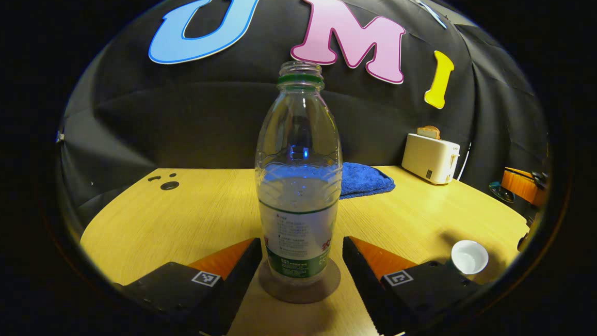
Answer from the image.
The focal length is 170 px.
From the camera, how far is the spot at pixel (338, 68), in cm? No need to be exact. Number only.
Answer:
33
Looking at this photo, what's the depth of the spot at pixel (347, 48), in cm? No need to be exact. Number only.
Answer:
30
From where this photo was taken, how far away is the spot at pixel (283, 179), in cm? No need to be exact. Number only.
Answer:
10
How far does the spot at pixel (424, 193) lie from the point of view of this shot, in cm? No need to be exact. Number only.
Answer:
36
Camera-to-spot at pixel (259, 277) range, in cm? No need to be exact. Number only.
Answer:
15
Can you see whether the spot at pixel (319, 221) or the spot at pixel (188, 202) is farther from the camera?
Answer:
spot at pixel (188, 202)
